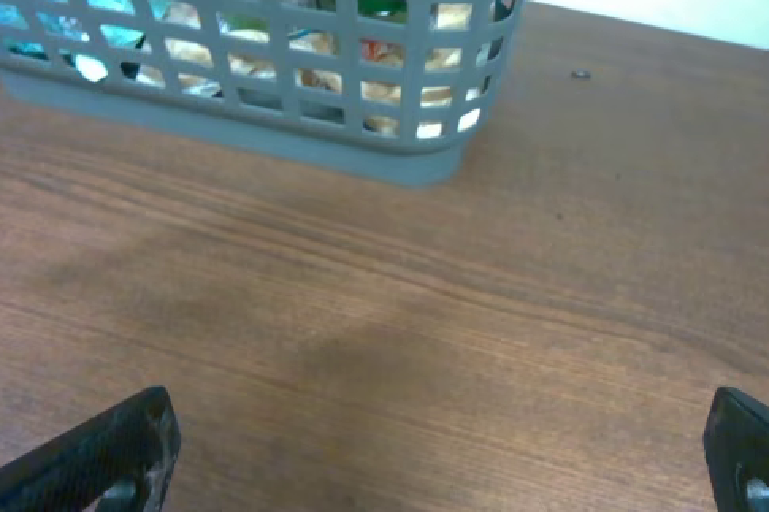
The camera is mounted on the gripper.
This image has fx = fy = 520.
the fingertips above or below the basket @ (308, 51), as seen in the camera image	below
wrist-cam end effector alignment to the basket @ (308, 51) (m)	0.073 to the left, 0.042 up
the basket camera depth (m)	0.267
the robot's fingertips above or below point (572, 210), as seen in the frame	below
